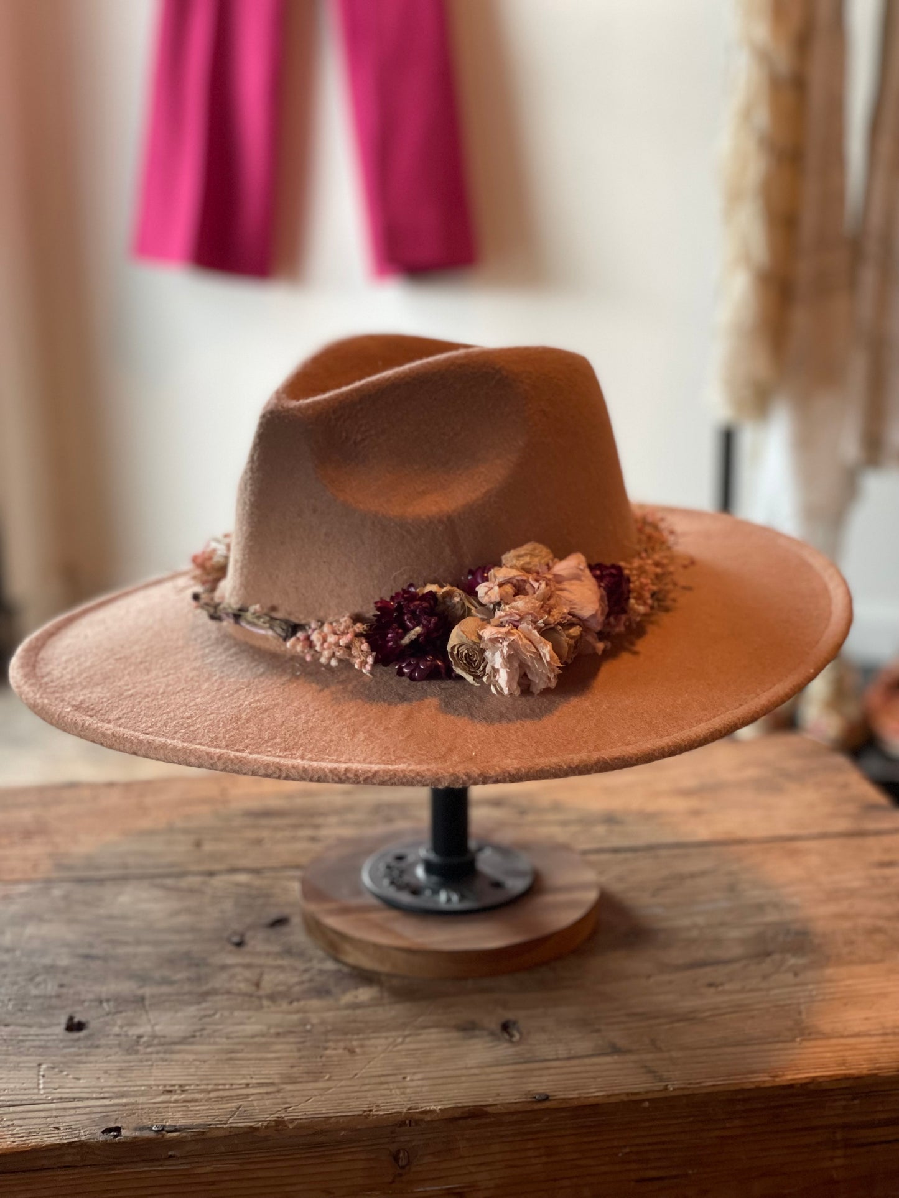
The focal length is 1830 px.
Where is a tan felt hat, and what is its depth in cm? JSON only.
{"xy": [437, 515], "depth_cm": 80.5}
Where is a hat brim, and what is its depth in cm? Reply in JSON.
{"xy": [448, 723], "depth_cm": 76.5}
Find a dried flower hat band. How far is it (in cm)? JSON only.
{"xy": [476, 613], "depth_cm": 78.1}
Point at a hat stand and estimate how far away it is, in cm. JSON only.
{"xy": [448, 900], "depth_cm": 90.5}
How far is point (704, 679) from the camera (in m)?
0.797
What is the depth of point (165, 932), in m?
0.906
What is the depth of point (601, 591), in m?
0.801
